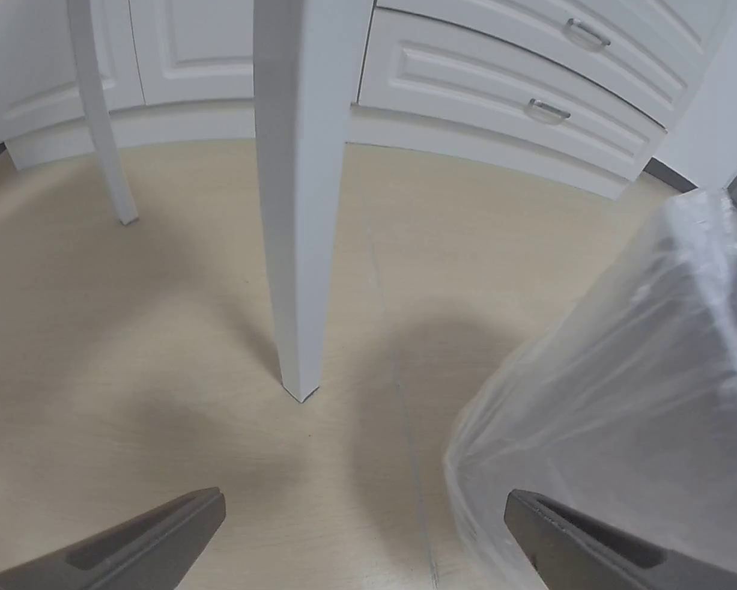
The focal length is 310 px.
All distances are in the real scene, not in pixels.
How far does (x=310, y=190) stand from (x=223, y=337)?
233 millimetres

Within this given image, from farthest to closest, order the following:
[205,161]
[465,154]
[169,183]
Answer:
[465,154]
[205,161]
[169,183]

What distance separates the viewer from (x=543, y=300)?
42.3 centimetres

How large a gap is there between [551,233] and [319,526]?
606mm

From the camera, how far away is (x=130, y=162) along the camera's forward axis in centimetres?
49.0

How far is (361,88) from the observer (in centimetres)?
53.5

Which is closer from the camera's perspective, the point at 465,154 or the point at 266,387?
the point at 266,387

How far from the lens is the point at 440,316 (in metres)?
0.363

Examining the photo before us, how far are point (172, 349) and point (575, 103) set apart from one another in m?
0.852

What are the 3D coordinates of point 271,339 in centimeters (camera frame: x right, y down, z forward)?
(-9.8, 4.3, 30.4)

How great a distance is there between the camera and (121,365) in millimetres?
253

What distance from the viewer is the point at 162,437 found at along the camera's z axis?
0.721 feet

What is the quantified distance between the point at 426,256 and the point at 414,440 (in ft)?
0.833

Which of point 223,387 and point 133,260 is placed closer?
point 223,387

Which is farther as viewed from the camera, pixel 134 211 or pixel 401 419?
pixel 134 211

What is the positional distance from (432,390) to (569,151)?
71.5cm

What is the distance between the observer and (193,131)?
21.36 inches

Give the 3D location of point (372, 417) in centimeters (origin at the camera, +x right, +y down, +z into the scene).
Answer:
(0.4, 11.1, 27.0)

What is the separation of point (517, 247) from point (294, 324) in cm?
44.1

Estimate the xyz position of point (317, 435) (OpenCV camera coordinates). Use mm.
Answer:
(-45, 122, 250)

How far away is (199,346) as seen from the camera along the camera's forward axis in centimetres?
28.3

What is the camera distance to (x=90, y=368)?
9.55 inches

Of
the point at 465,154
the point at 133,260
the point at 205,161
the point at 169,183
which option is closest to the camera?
the point at 133,260
